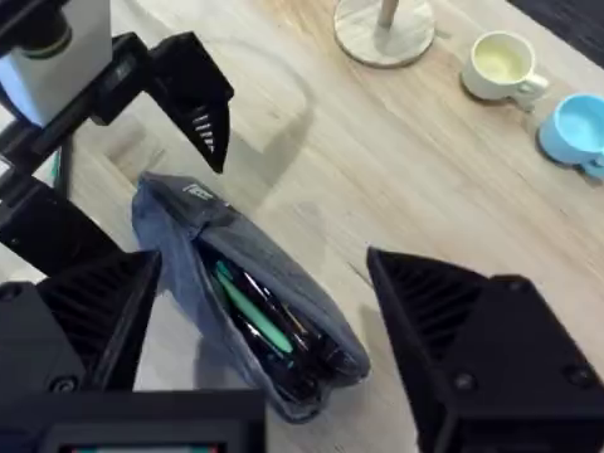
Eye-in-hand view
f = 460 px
length the bag near x=186, y=224 please
Use mm. Reply in plain English. Answer: Roughly 218 mm.
I need the width of the bag near x=186, y=224. Use mm. Reply in plain English. Answer: Close to 84 mm.
At what distance from the camera does the blue cup near x=581, y=131 appear (mm)? Reply in plain English. Answer: Somewhere near 407 mm.
Distance from the bag near x=186, y=224 to the blue cup near x=581, y=131 (mm)? Reply in plain English. Answer: Just about 357 mm.
